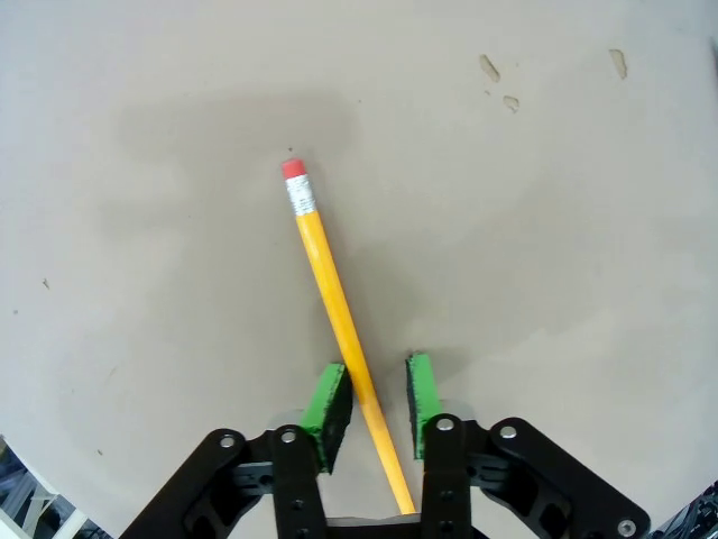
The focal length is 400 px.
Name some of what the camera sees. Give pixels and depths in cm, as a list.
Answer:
- orange pencil (327,271): 13.4 cm

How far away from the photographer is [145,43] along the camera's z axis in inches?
4.06

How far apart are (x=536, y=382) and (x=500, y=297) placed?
50 millimetres

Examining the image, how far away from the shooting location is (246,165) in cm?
12.4

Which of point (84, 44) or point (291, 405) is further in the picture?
point (291, 405)

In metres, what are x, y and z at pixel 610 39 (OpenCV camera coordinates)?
(0.093, -0.096, 0.114)

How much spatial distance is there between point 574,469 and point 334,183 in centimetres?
11.0

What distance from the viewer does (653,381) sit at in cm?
18.0

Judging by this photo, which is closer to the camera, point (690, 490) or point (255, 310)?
point (255, 310)

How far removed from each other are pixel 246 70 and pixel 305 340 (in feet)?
0.32

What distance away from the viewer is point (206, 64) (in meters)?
0.11

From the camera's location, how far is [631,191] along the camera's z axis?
0.14 metres

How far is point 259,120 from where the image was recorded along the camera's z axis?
0.390 ft

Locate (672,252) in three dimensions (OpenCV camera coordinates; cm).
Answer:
(14.2, -1.8, 15.0)

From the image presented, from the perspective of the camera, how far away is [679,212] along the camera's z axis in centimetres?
14.3

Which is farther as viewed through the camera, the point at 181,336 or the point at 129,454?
the point at 129,454

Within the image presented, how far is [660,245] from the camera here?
5.83 inches

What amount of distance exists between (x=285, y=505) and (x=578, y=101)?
157mm
